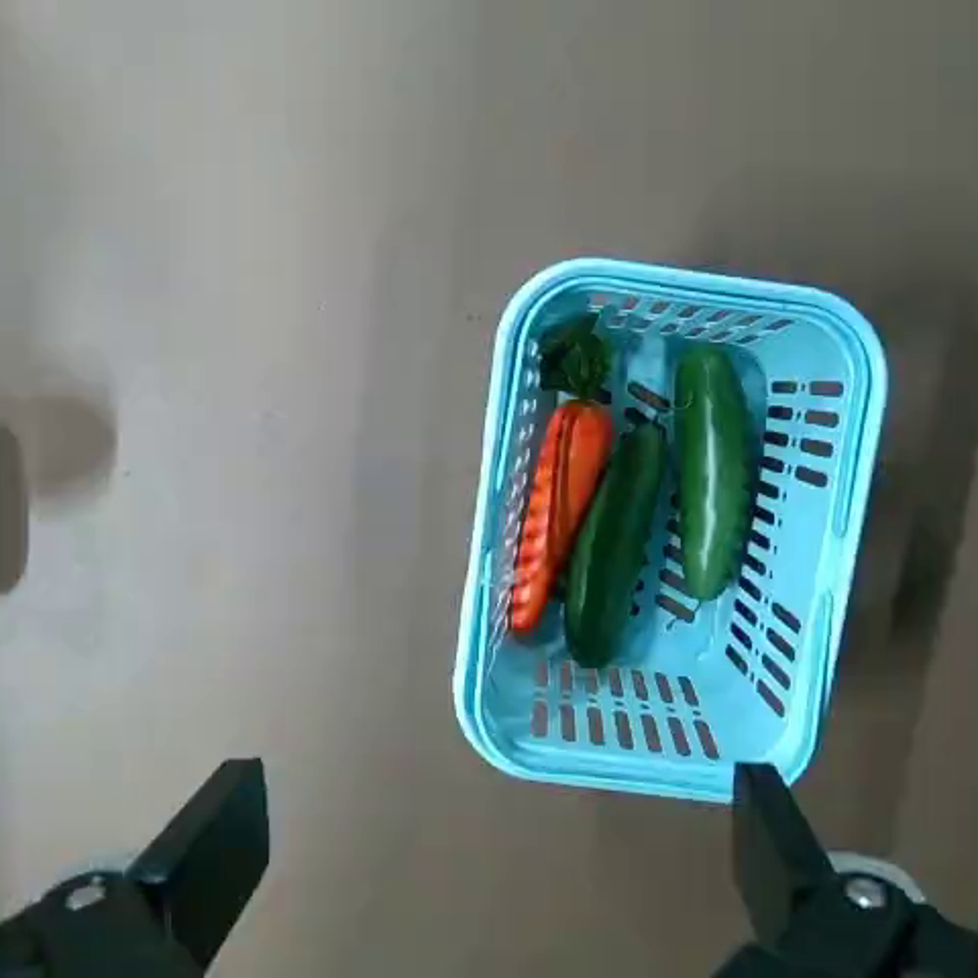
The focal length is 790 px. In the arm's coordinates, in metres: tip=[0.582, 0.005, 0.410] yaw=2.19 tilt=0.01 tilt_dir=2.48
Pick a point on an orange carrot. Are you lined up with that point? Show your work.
Orange carrot: pixel (559, 508)
Spot straight below the gripper: (534, 510)
Error right in the image ≈ 0.016 m
Error up in the image ≈ 0.002 m
Image right, in the arm's axes = (cos(yaw), sin(yaw)) = (cos(2.19), sin(2.19)) = (-0.580, 0.814)
Image up, in the arm's axes = (-sin(yaw), cos(yaw)) = (-0.814, -0.580)
Move = error right * image right + error up * image up = 0.016 * (-0.580, 0.814) + 0.002 * (-0.814, -0.580) = (-0.011, 0.012) m
Target = tip + move = (0.582, 0.005) + (-0.011, 0.012) = (0.571, 0.017) m
Length of the move = sqrt((-0.011)^2 + 0.012^2) = 0.016 m
Lined up (within 0.02 m)? 0.016 < 0.02, so yes
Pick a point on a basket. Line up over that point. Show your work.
Basket: pixel (679, 520)
Spot straight below the gripper: (534, 510)
Error right in the image ≈ 0.099 m
Error up in the image ≈ -0.009 m
Image right, in the arm's axes = (cos(yaw), sin(yaw)) = (cos(2.19), sin(2.19)) = (-0.580, 0.814)
Image up, in the arm's axes = (-sin(yaw), cos(yaw)) = (-0.814, -0.580)
Move = error right * image right + error up * image up = 0.099 * (-0.580, 0.814) + (-0.009) * (-0.814, -0.580) = (-0.050, 0.086) m
Target = tip + move = (0.582, 0.005) + (-0.050, 0.086) = (0.532, 0.091) m
Length of the move = sqrt((-0.050)^2 + 0.086^2) = 0.099 m
Lined up before moving (within 0.02 m)? 0.099 >= 0.02, so no
